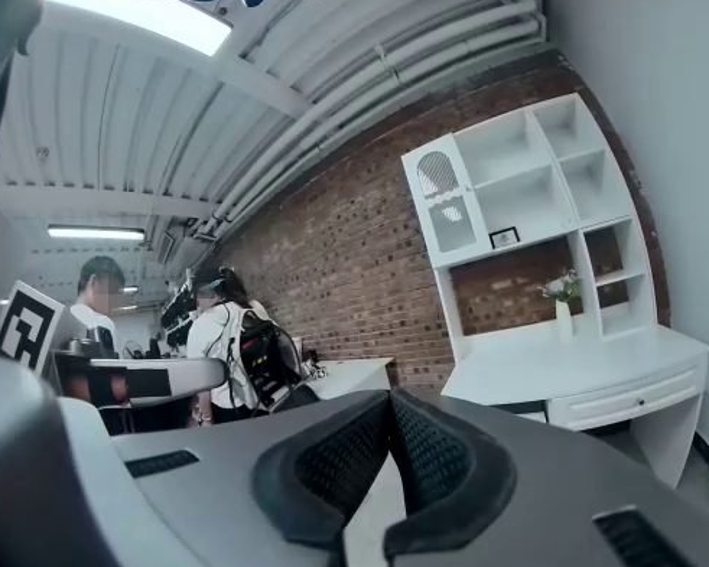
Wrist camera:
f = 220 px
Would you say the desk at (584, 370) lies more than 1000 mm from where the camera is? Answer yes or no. no
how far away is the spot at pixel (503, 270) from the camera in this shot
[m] Its depth is about 1.054 m.
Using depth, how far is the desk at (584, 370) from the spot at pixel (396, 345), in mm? About 1156 mm apart.
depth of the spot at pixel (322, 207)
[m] I'd estimate 1.877 m.
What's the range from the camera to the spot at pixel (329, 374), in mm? Roughly 1488 mm.
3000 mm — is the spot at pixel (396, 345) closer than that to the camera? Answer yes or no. yes
